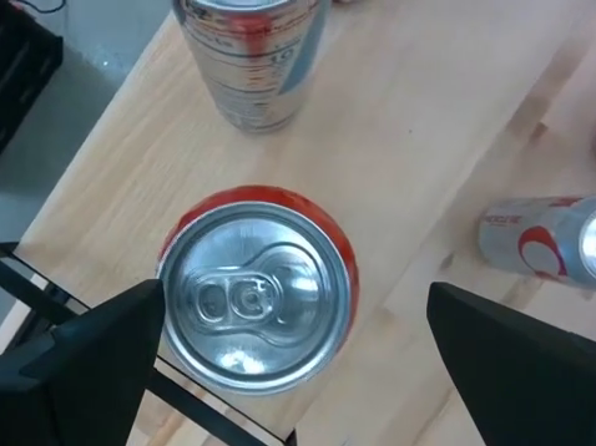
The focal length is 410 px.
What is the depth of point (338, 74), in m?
0.23
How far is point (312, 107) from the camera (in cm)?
23.0
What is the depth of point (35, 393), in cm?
5.6
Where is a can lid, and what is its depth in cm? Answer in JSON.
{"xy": [252, 273], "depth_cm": 11.6}
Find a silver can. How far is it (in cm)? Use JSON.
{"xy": [252, 37], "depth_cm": 11.1}
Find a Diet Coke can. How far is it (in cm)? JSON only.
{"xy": [576, 241], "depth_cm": 25.3}
